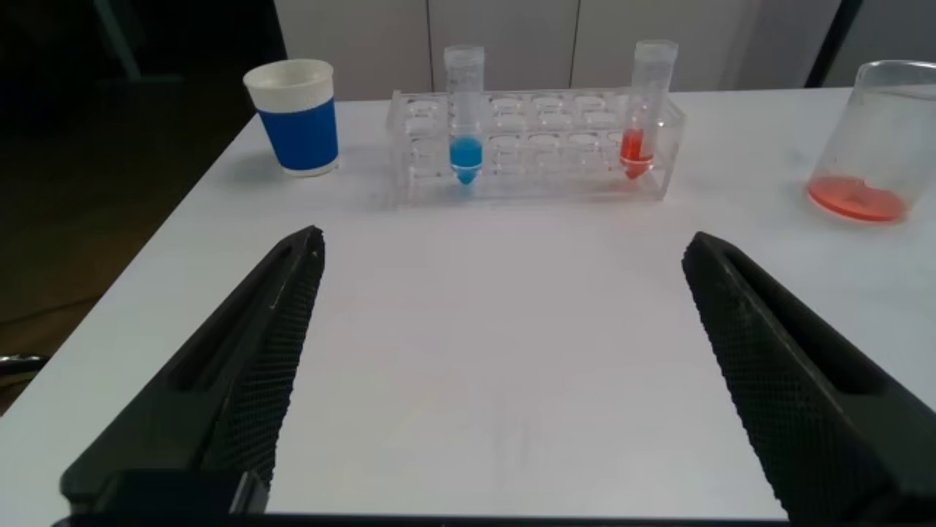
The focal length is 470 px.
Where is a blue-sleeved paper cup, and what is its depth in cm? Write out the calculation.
Location: (307, 138)
Edge pixels: (287, 61), (294, 173)
Apparent size = √((294 − 287)² + (173 − 61)²) = 112 px
True size ≈ 10.8 cm
Depth = focal length × true size / apparent size = 470 × 10.8 / 112 = 45.3 cm
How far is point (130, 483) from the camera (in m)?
0.060
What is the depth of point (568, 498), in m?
0.222
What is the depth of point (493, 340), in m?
0.298
